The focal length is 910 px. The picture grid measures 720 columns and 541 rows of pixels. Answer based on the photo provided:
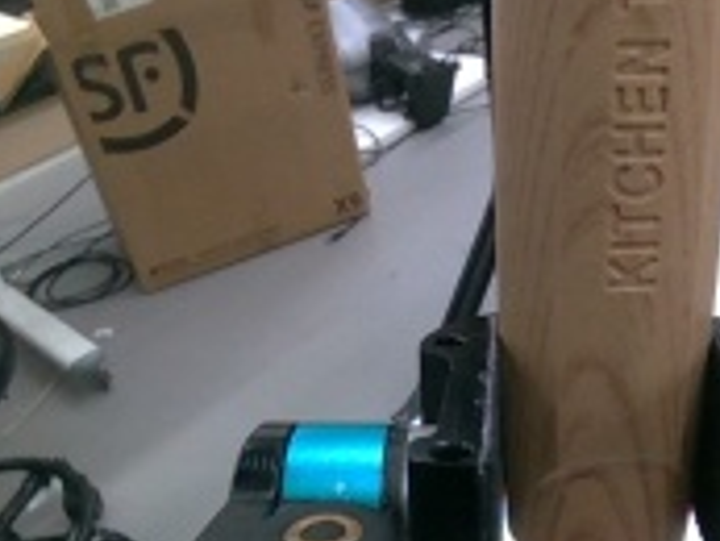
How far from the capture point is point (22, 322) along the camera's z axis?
1815mm

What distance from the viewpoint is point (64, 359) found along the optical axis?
1699 millimetres

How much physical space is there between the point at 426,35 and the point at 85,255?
114.7cm

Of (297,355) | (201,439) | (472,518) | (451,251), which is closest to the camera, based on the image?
(472,518)

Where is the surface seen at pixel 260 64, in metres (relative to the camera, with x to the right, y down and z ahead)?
(-0.184, -0.397, 1.857)

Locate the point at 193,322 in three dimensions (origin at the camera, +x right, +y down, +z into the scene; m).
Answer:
(-0.318, 0.107, 1.855)

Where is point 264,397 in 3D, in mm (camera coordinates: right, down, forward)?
(-162, 226, 1625)

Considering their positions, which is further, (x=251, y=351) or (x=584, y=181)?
(x=251, y=351)

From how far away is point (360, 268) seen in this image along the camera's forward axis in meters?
1.927

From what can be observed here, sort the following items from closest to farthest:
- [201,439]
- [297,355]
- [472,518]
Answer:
1. [472,518]
2. [201,439]
3. [297,355]

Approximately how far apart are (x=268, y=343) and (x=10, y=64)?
658 mm

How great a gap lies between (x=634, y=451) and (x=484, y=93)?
2549mm

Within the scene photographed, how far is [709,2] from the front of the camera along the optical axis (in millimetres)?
80

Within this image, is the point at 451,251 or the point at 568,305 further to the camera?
the point at 451,251

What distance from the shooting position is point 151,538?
1382mm

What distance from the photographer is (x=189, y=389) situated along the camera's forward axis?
1.676 metres

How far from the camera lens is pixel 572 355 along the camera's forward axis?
8.4 centimetres

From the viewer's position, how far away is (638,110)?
3.17 inches

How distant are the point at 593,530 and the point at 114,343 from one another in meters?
1.827

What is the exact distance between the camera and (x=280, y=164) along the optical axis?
196.3cm

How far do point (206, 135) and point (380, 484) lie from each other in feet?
6.045

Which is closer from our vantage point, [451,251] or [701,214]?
[701,214]

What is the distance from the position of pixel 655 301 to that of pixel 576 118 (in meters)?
0.019
